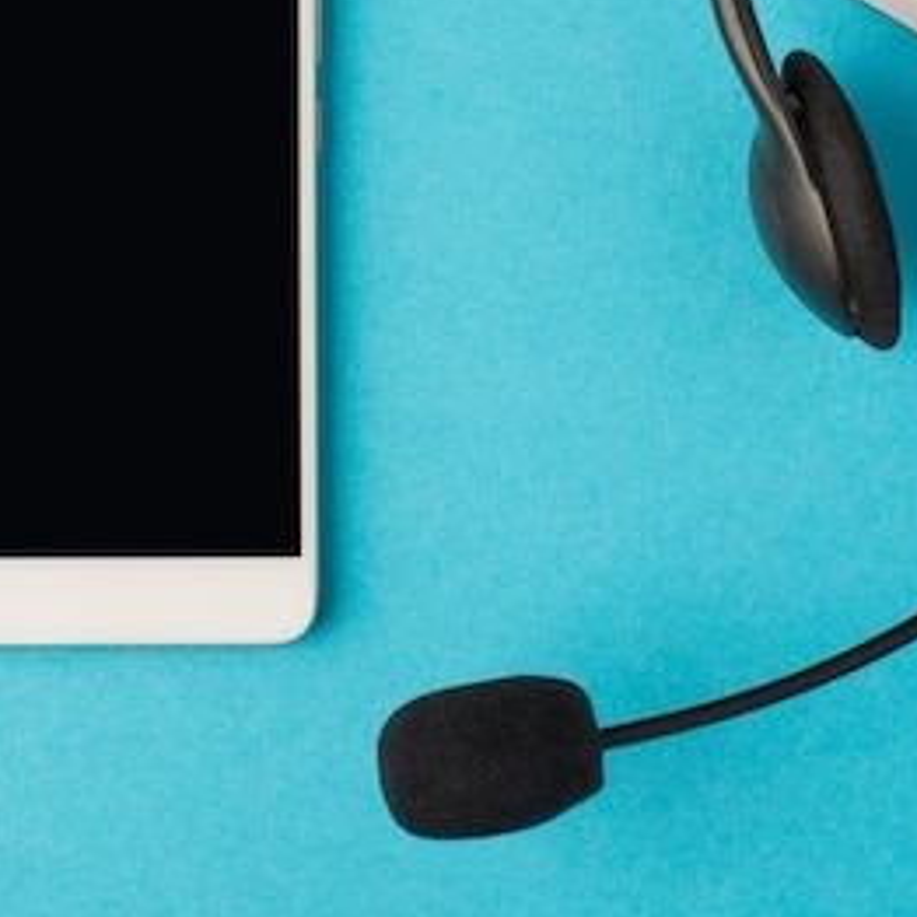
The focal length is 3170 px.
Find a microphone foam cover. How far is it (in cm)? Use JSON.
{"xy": [491, 757], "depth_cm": 52.7}
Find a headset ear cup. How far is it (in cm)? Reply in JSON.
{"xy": [848, 197], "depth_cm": 51.5}
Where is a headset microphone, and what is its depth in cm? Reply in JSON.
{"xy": [561, 733], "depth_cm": 52.9}
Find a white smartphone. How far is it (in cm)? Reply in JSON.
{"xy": [103, 218], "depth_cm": 55.8}
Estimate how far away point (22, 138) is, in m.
0.557
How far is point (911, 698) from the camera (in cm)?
56.2
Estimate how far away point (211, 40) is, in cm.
55.6
